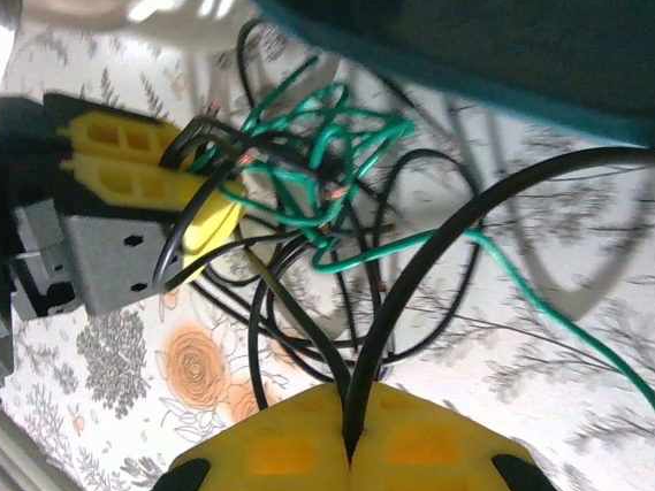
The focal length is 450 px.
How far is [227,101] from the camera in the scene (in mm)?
206

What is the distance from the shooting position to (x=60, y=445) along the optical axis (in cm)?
27.7

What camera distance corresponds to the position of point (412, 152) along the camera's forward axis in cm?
16.7

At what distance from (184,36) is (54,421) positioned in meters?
0.238

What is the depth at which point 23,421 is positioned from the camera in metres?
0.294

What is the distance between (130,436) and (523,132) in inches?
9.65

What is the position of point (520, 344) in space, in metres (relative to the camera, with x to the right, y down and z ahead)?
(0.067, 0.034, 0.154)

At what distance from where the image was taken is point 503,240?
0.506 feet

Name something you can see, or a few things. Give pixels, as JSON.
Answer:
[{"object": "black cable", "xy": [365, 375]}]

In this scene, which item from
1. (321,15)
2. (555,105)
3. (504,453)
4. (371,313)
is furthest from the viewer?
(371,313)

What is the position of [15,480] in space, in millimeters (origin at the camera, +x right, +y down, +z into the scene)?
(-205, 154, 304)

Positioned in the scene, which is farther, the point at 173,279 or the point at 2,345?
the point at 173,279

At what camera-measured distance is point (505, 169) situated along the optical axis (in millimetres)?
153

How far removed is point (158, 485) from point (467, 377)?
0.127 meters

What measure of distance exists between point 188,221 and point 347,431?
0.093 metres

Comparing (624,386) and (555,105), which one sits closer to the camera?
(555,105)

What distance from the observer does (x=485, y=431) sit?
69mm

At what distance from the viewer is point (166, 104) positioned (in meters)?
0.224
